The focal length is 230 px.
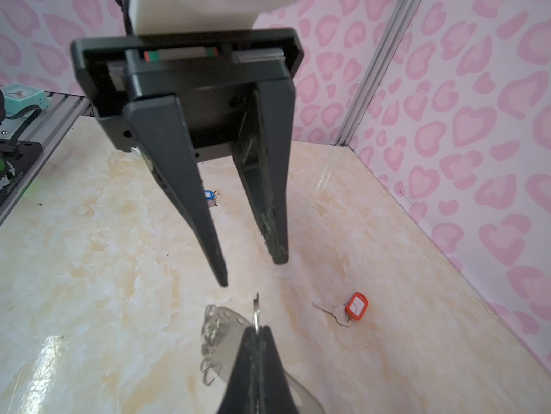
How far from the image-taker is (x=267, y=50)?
112mm

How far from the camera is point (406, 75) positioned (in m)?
0.605

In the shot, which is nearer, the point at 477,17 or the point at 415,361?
the point at 415,361

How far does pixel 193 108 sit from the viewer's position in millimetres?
102

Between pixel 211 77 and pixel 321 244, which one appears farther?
pixel 321 244

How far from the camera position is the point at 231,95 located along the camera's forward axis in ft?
0.344

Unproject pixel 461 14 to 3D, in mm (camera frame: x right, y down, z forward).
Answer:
(370, -361, 499)

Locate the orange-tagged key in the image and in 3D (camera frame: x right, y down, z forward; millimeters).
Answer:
(344,311), at (92, 132, 324)

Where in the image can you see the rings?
[210,373]

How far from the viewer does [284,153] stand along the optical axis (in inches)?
4.32

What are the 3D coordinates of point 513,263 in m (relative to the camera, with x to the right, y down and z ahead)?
(0.388, 0.086, 0.415)

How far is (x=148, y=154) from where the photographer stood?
0.086 meters

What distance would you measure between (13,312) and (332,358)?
34.1 cm

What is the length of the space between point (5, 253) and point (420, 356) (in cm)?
52.1

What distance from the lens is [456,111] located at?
501 mm

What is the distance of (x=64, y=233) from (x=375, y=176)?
2.280ft

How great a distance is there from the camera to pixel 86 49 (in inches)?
3.19

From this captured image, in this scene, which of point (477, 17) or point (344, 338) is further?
point (477, 17)

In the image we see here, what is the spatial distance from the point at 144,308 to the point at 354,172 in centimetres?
54.8
